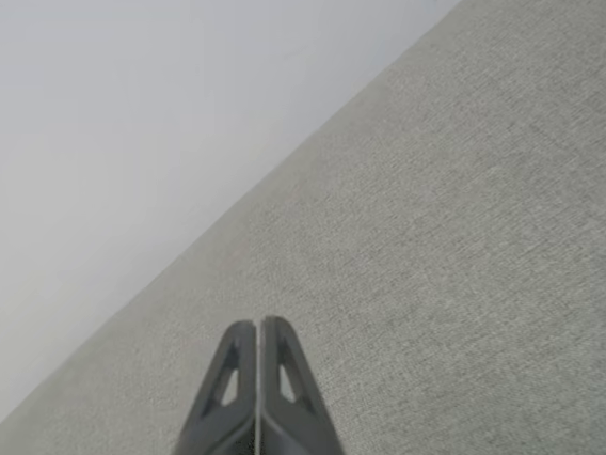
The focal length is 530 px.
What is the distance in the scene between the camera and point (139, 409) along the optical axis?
0.34 metres

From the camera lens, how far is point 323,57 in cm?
59.0

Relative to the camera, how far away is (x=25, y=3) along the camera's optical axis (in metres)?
0.51

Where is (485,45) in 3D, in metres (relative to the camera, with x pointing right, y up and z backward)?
(0.108, 0.108, -0.329)

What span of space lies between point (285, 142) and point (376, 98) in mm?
251

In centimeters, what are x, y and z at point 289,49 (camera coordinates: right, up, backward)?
(-1.6, 19.4, -58.1)

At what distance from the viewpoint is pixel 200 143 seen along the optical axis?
0.62 metres

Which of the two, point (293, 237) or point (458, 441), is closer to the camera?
point (458, 441)

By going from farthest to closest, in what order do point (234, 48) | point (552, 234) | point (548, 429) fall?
point (234, 48) → point (552, 234) → point (548, 429)

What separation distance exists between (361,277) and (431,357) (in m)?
0.06

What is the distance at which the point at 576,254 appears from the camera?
7.85 inches

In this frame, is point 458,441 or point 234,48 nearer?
point 458,441

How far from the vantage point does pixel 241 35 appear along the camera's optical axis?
22.27 inches

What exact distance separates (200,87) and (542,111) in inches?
16.22

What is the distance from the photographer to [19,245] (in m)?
0.59

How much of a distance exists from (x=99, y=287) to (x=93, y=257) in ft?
0.14

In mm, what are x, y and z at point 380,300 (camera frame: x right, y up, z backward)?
(35, -34, -249)

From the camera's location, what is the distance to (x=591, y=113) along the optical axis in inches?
9.28

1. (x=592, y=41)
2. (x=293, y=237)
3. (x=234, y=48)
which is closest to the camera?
(x=592, y=41)

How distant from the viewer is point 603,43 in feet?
0.85

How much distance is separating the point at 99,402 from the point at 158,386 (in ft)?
0.28

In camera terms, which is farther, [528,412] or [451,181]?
[451,181]

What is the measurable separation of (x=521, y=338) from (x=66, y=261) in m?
0.56
